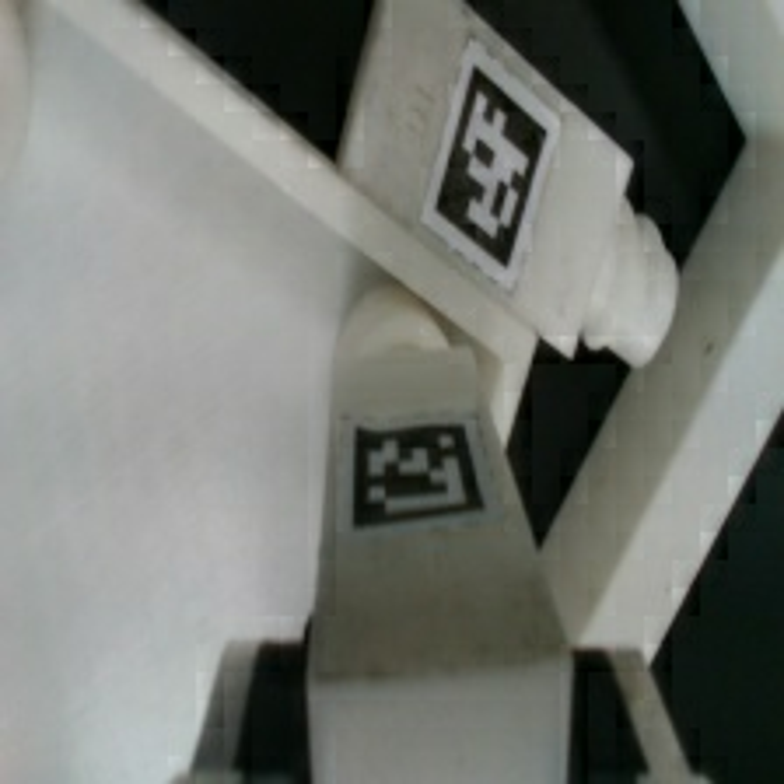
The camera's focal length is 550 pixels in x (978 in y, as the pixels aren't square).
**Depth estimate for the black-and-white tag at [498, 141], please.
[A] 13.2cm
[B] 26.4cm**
A

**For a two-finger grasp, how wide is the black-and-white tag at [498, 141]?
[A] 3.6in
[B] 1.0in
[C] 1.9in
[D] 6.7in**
B

